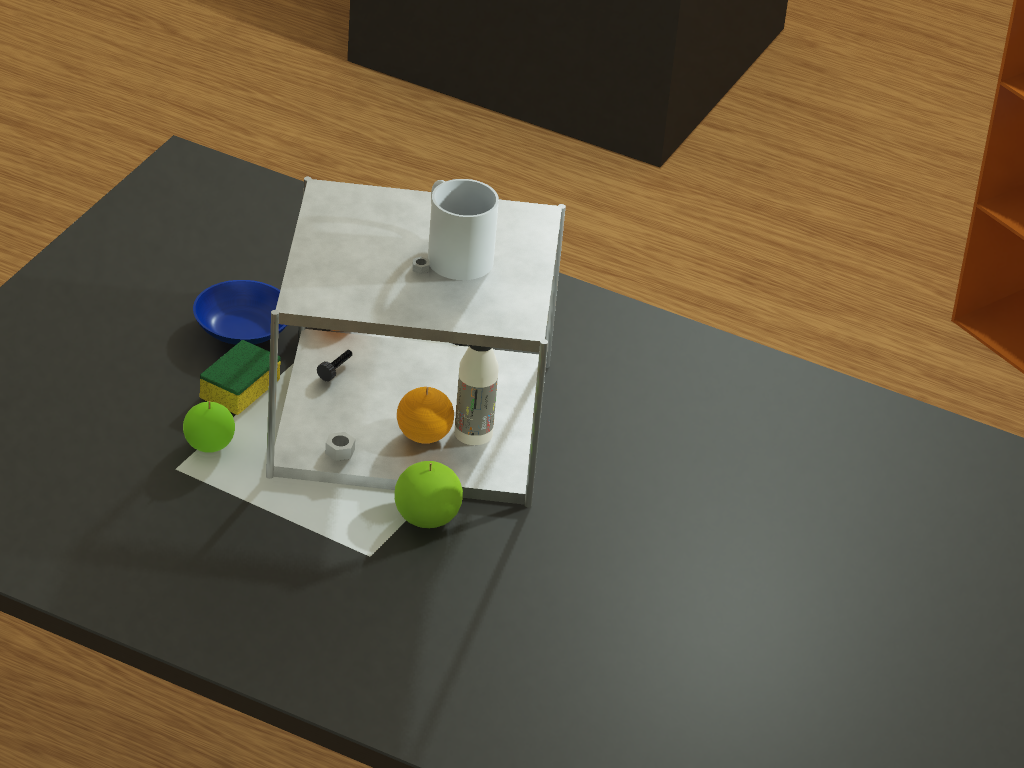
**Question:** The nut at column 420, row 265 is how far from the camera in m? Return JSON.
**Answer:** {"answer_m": 3.77}

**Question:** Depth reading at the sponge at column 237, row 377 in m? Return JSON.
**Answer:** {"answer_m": 3.93}

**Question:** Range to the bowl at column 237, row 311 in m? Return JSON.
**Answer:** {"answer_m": 4.09}

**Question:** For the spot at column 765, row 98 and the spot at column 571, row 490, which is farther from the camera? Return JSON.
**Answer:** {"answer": "spot at column 765, row 98"}

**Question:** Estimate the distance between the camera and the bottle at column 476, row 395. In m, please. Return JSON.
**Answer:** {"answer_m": 3.84}

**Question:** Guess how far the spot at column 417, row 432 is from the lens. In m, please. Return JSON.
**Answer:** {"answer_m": 3.85}

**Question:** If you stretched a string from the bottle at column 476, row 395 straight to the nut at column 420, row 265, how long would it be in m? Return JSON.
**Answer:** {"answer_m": 0.18}

